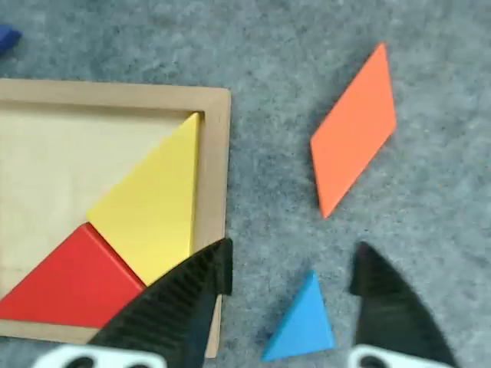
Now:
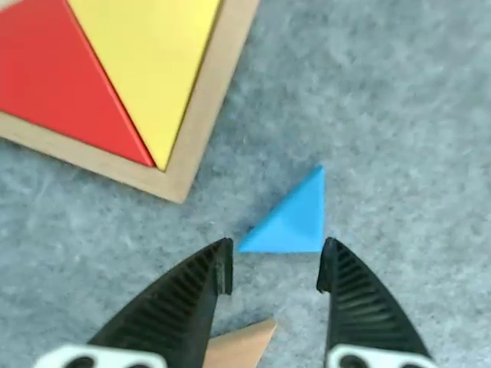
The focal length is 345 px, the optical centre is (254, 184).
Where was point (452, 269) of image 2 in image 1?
[462, 336]
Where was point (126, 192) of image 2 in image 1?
hidden
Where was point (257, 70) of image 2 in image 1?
[243, 207]
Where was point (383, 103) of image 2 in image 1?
[349, 209]
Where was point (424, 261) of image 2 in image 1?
hidden
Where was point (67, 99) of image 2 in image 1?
[105, 265]
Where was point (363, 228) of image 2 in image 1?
hidden
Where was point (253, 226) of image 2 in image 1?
[271, 332]
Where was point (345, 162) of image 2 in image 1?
[333, 262]
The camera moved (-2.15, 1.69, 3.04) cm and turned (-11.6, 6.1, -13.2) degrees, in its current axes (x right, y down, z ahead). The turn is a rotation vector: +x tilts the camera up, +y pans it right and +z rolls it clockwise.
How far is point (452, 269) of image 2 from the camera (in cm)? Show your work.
Match in image 1: (462, 336)
Lens distortion: small
Corrected for the turn = (462, 336) rotated by (11.6, -6.1, 13.2) degrees = (375, 287)
Disparity in x = 375 − 452 = -77 px
Pixels from centre = 375 − 254 = 121 px
Depth = (focal length × move right − pixels from centre × move ahead) ÷ disparity = (345 × (-2.15) − 121 × 3.04) ÷ (-77) = (-741.75 − 367.84) ÷ (-77) = -1109.59 ÷ (-77) = 14.4 cm
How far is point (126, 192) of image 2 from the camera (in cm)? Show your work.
Match in image 1: hidden, so can't triangulate
Estimated depth ≈ 14.0 cm
